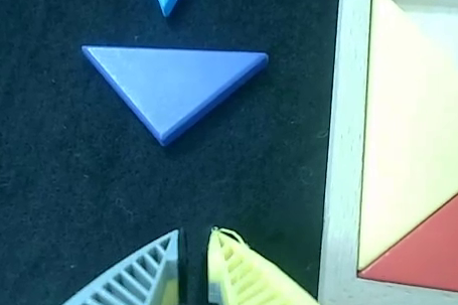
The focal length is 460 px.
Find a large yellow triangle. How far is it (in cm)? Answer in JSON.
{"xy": [436, 132], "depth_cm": 14.7}
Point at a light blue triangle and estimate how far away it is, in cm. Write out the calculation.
Location: (170, 87)
Endpoints: (171, 141), (175, 50)
Apparent span = √((175 - 171)² + (141 - 50)²) = 91 px
Physical span ≈ 3.2 cm
Distance = focal length × physical span / apparent span = 460 × 3.2 / 91 = 16.2 cm
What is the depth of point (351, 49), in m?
0.157
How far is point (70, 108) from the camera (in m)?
0.165
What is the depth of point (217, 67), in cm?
15.4
